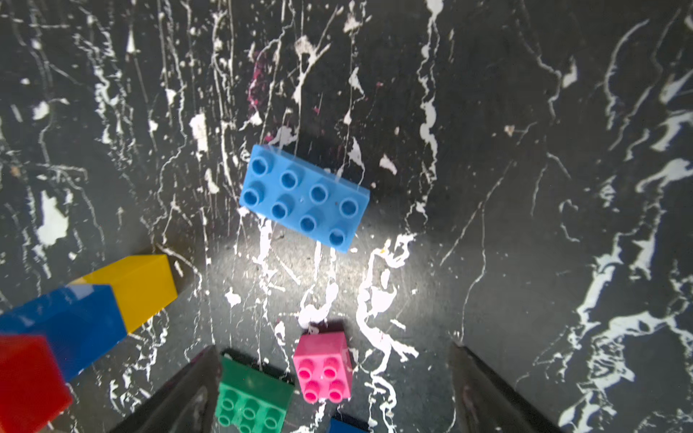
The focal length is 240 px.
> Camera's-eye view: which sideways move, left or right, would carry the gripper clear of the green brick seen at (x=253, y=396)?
Right
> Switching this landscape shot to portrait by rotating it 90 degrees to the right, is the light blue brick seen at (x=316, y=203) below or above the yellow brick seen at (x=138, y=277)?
Below
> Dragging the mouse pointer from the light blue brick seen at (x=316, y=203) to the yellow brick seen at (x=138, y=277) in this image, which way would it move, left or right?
Left
